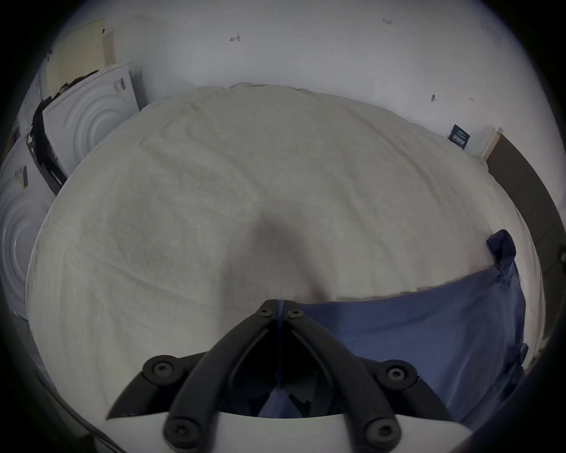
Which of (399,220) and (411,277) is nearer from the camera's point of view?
(411,277)

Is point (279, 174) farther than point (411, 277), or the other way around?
point (279, 174)

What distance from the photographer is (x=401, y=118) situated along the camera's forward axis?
0.519 meters

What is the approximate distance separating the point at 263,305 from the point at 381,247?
0.395ft

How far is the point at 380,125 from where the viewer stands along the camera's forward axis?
0.355 metres

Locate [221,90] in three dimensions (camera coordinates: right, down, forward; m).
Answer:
(-0.242, -0.534, 0.484)

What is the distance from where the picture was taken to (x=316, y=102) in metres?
0.409

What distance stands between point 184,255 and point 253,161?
137mm

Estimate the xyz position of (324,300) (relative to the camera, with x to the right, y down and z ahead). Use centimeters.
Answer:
(3.1, 5.5, 11.7)

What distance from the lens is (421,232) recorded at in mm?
158

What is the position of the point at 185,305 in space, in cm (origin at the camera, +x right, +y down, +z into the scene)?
(-7.5, 6.0, 10.7)

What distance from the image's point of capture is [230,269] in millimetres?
126

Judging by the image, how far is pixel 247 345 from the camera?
0.194 ft

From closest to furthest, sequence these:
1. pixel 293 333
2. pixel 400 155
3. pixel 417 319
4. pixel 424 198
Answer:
pixel 293 333, pixel 417 319, pixel 424 198, pixel 400 155

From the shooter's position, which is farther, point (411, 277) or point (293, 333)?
point (411, 277)

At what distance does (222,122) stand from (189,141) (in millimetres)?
84

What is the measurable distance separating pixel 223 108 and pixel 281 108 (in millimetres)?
143

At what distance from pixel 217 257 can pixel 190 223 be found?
0.155ft

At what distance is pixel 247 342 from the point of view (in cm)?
6.1

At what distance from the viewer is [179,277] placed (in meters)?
0.118

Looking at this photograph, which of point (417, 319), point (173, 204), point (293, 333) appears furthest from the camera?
point (173, 204)

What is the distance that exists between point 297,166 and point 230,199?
0.092m

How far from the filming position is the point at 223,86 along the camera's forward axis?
0.586 metres
